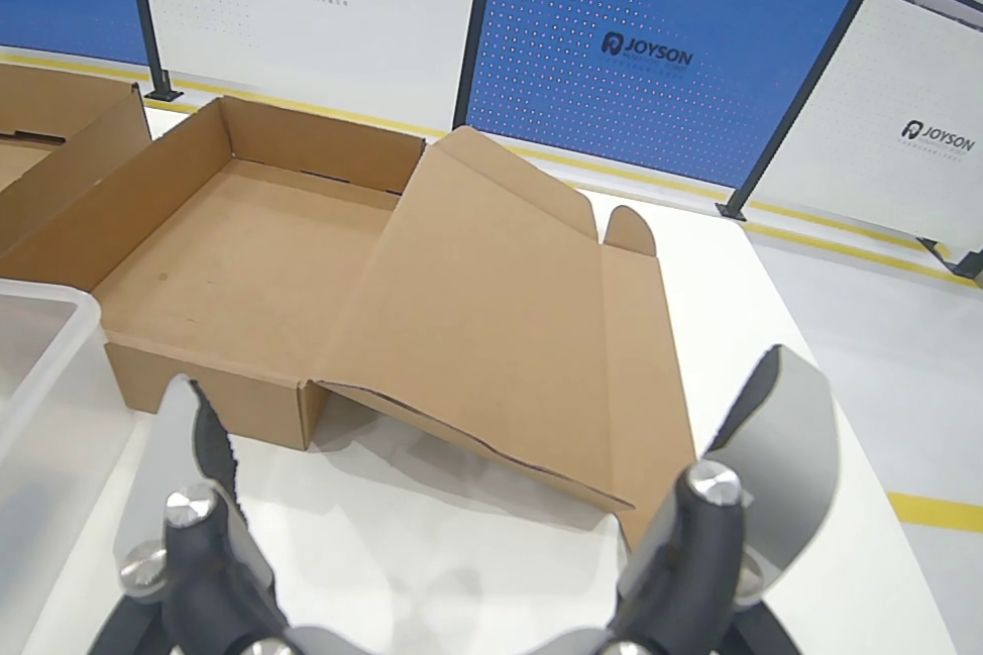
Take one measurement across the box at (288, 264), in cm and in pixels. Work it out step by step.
Physical span: about 48.4 cm
Endpoints: (68, 204), (677, 370)
Apparent span = sqrt((677 - 68)^2 + (370 - 204)^2) = 631 px
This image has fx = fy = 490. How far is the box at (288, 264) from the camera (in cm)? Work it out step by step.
Depth = focal length * physical span / apparent span = 490 * 48.4 / 631 = 37.6 cm
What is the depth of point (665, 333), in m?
0.432
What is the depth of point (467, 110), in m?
2.335
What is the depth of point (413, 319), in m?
0.315
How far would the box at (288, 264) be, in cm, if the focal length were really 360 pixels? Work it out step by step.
Depth = focal length * physical span / apparent span = 360 * 48.4 / 631 = 27.6 cm
